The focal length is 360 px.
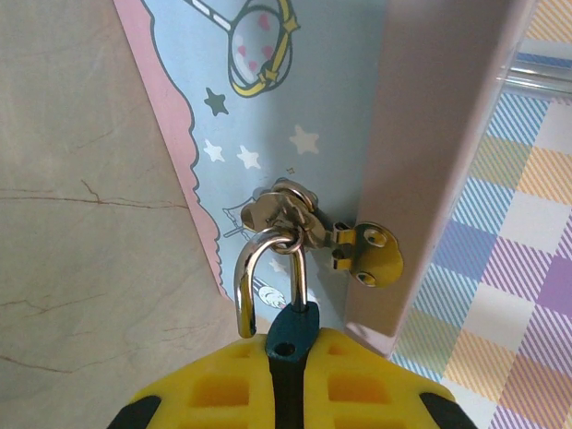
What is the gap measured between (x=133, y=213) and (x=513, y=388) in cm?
69.1

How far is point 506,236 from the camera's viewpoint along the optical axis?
0.632 m

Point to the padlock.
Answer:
(294, 325)

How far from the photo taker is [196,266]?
0.451 feet

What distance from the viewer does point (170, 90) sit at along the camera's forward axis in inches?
3.38

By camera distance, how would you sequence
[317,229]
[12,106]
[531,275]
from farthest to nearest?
[531,275], [317,229], [12,106]

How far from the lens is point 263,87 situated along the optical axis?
7.3 cm

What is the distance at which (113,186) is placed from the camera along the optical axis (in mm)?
91

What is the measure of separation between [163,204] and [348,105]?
68 mm

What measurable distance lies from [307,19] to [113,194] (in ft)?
0.209

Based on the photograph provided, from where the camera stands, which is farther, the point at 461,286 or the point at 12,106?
the point at 461,286

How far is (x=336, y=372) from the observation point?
70 mm

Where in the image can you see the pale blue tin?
[299,77]

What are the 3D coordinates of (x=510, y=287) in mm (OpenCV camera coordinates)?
(383, 124, 613)

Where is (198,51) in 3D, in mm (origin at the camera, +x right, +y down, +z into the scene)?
(-18, -34, 75)

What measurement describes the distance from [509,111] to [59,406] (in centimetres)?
79.1

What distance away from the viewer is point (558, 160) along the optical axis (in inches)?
24.90

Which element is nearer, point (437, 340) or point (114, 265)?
point (114, 265)

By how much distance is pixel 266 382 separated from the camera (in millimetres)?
66
